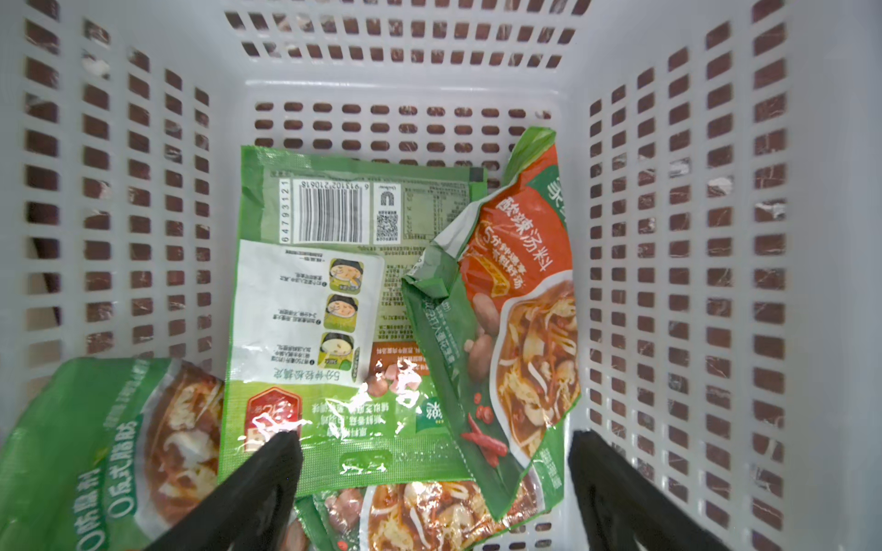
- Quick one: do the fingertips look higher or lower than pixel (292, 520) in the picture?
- higher
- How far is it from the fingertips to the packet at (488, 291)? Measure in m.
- 0.074 m
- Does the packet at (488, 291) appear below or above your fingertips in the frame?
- above
